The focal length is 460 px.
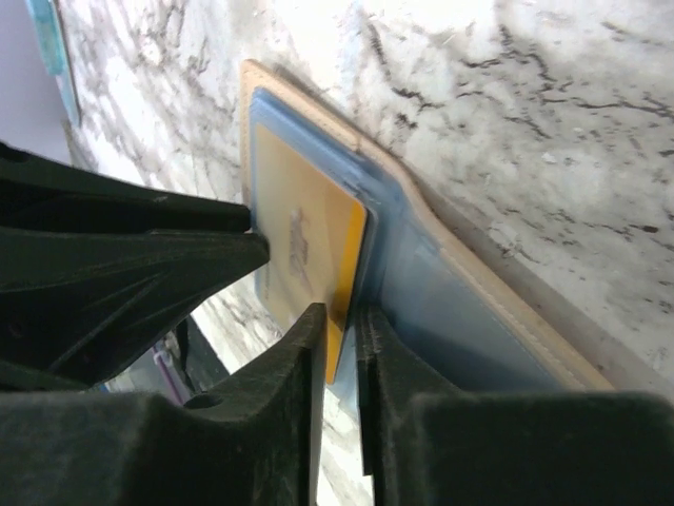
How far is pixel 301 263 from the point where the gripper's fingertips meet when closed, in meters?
0.024

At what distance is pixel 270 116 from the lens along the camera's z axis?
15.3 centimetres

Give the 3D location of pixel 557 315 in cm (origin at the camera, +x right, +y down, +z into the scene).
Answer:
(4.8, 1.4, 9.6)

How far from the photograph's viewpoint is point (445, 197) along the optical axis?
11.3cm

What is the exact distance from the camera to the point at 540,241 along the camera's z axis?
0.094 meters

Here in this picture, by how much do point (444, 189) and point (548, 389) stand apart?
0.171 ft

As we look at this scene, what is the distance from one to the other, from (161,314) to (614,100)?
153 millimetres

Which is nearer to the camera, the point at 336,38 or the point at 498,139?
the point at 498,139

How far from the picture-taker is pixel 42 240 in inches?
5.05

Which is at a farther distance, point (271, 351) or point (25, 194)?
point (25, 194)

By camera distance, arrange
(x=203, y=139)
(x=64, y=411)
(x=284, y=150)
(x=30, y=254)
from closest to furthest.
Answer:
(x=64, y=411) → (x=30, y=254) → (x=284, y=150) → (x=203, y=139)

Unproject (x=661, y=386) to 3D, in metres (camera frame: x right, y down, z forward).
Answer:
(0.061, 0.025, 0.082)

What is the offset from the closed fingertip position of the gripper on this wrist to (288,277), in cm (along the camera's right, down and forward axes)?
(-2.0, -1.0, 2.4)

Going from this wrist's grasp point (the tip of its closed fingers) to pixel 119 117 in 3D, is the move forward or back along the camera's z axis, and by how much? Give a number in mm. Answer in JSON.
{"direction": "forward", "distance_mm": 214}

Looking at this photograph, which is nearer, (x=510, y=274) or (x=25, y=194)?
(x=510, y=274)

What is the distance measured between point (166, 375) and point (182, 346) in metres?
0.110

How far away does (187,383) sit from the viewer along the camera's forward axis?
43.8cm

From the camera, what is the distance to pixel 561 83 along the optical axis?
81 mm

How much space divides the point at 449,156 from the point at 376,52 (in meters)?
0.035

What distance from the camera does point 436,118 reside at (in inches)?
4.25

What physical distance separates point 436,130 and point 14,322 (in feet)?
0.438

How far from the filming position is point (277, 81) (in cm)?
15.3

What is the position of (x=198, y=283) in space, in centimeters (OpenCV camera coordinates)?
(-5.0, 1.1, 16.7)

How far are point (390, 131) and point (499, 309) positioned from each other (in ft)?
0.179

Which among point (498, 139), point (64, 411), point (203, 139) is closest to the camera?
point (64, 411)

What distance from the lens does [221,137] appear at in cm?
21.3

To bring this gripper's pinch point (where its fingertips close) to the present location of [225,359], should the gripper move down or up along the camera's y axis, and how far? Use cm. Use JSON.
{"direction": "down", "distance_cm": 5.5}
